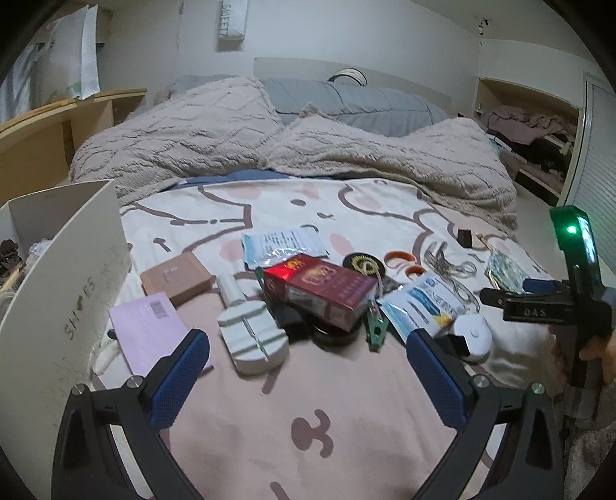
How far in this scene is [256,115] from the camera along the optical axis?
593 mm

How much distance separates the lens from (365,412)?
0.15 metres

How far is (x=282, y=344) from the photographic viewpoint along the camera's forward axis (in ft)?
0.56

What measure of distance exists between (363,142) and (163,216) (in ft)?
1.55

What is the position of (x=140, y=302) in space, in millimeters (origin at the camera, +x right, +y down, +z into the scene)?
(-154, 36, 181)

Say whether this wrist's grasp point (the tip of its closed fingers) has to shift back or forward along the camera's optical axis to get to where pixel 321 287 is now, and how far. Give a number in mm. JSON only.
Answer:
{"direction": "forward", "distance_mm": 60}

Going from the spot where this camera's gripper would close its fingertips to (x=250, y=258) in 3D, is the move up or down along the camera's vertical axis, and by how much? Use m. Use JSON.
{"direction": "up", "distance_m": 0.041}

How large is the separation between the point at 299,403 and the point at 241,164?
0.56 m

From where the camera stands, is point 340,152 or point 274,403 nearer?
point 274,403

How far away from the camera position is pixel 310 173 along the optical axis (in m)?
0.48

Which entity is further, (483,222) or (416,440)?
(483,222)

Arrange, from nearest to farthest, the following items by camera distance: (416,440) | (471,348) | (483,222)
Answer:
(416,440) < (471,348) < (483,222)

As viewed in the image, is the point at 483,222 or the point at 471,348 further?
the point at 483,222

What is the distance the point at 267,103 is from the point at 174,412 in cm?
81.3

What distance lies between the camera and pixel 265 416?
5.58 inches

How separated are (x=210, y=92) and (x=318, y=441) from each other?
811mm

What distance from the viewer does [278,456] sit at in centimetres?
11.8

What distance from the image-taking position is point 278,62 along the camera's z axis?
81.0cm

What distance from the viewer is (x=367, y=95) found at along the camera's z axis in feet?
2.38

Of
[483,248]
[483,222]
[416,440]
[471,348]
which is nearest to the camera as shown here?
[416,440]

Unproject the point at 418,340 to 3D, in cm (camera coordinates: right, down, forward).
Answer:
(5.2, 3.5, 9.6)

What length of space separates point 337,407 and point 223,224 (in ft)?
0.95

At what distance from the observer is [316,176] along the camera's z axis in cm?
48.8

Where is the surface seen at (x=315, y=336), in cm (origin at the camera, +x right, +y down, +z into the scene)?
(0.9, 6.2, 19.6)

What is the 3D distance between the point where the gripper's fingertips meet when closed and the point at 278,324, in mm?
64

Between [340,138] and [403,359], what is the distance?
51.7cm

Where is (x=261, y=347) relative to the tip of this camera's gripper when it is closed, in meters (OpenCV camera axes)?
(-0.033, 0.029, 0.039)
